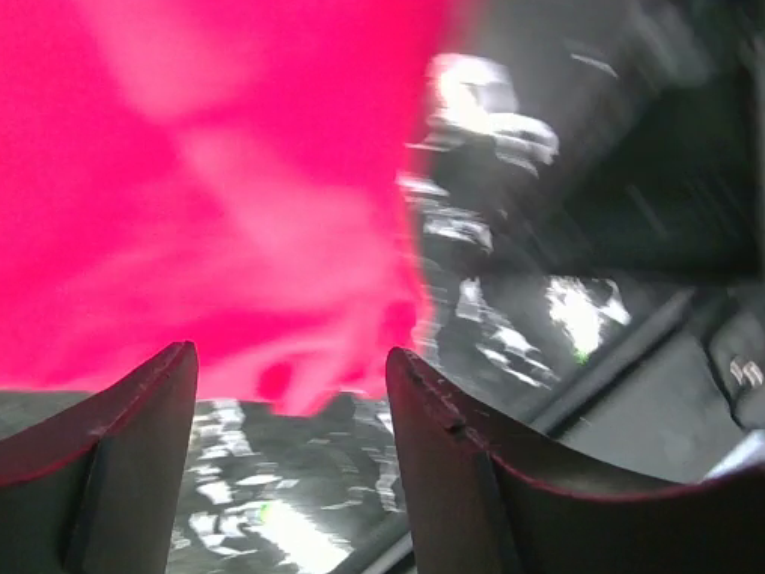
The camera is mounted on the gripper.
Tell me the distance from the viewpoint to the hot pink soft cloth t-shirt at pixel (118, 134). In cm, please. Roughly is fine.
20 cm
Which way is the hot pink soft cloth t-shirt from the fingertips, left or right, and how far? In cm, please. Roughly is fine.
left 6 cm
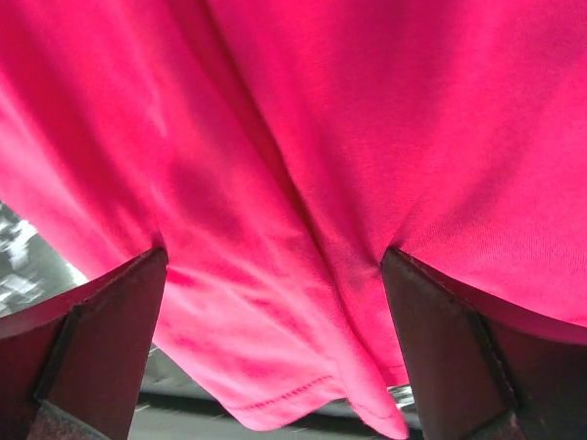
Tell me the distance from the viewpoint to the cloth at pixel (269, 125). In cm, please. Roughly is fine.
12 cm
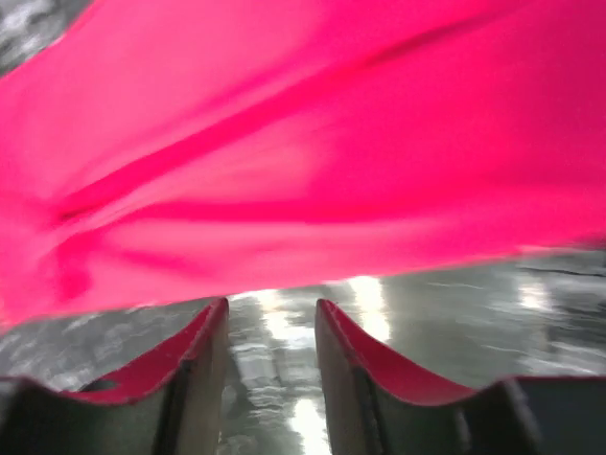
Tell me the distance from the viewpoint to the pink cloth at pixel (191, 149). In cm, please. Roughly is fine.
26 cm
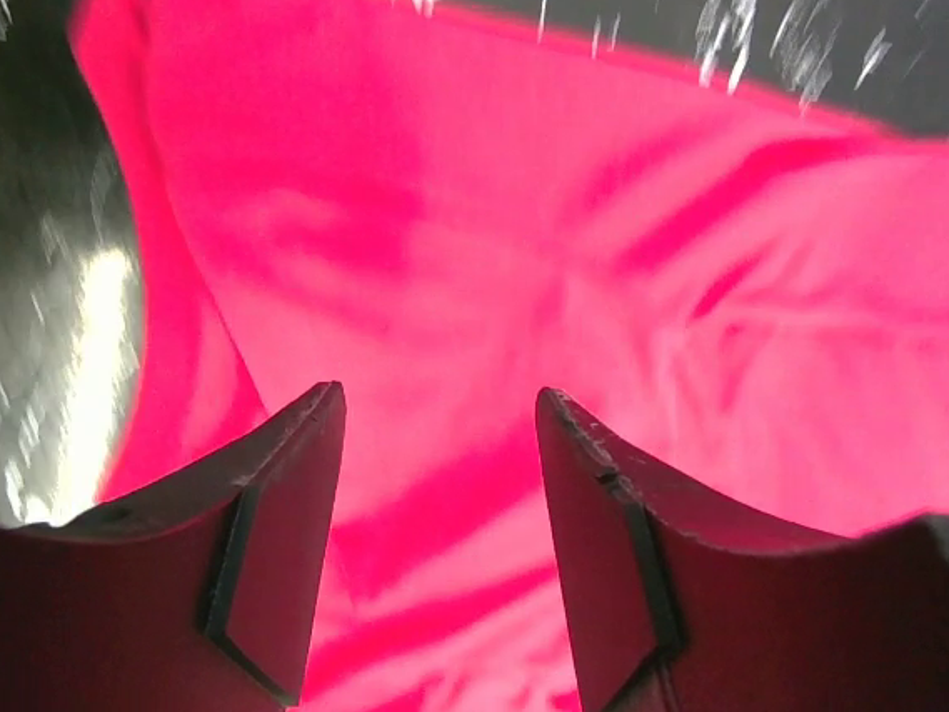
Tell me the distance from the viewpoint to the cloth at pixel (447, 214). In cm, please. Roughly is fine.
24 cm
